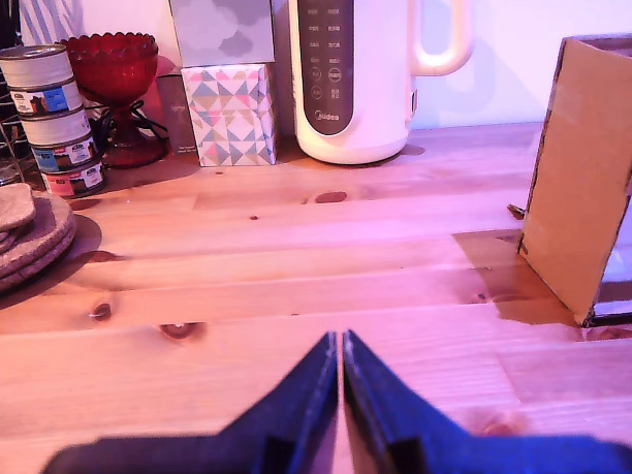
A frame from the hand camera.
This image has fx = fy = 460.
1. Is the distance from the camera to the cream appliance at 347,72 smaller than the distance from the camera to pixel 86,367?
No
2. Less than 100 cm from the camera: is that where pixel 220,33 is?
Yes
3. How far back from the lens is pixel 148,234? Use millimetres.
476 mm
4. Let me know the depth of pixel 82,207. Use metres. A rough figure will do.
0.55 m
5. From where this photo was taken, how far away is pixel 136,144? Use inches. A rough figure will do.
26 in
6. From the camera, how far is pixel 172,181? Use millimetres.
591 mm
